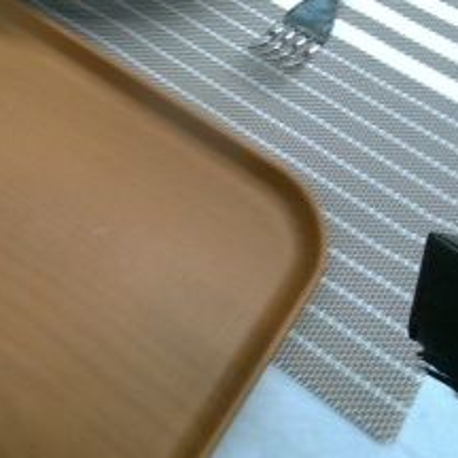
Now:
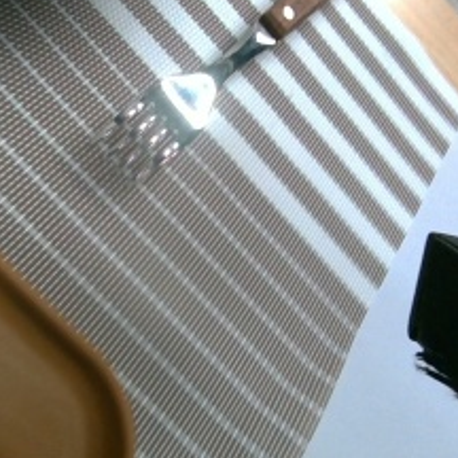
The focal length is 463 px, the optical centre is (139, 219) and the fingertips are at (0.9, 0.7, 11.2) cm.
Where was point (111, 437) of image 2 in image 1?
[309, 233]
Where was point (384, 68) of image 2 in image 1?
out of view
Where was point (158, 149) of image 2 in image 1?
[299, 54]
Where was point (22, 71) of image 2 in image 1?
[193, 27]
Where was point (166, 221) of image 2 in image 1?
[317, 98]
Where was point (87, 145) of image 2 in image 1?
[247, 61]
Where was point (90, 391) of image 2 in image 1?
[287, 203]
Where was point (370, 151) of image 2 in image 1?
out of view
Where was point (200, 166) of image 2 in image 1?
[335, 59]
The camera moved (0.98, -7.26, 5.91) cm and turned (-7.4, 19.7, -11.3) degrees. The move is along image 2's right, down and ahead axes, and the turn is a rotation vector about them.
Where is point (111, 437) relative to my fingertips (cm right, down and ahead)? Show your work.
Same point in image 1: (309, 233)
Lens distortion: small
Corrected for the turn = (309, 233) rotated by (7.4, -19.7, 11.3) degrees = (144, 190)
Disparity in y = 190 - 437 = -247 px
Pixels from centre = 190 - 219 = -29 px
Depth = (focal length * move down - pixels from centre * move ahead) / disparity = (463 * (-7.26) - (-29) * 5.91) / (-247) = (-3361.38 - (-171.39)) / (-247) = -3189.99 / (-247) = 12.9 cm
Right of the camera = (x - centre x) * depth / focal length = (111 - 139) * 12.9 / 463 = -0.8 cm
Down from the camera = (y - centre y) * depth / focal length = (437 - 219) * 12.9 / 463 = 6.1 cm
From the fingertips = (right, down, depth) - fingertips = (-0.8, 6.1, 12.9) - (0.9, 0.7, 11.2) = (-1.7, 5.4, 1.7) cm
If I closed now, would that point be between the fingertips? no
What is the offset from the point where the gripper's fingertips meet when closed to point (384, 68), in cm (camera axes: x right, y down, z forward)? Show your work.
Same point in image 1: out of view, so can't triangulate
Depth ≈ 22.7 cm
Right of the camera ≈ 12.2 cm
Down from the camera ≈ -7.5 cm
From the fingertips = (right, down, depth) - fingertips = (12.2, -7.5, 22.7) - (0.9, 0.7, 11.2) = (11.3, -8.2, 11.5) cm
If I closed now, would that point be between the fingertips? no
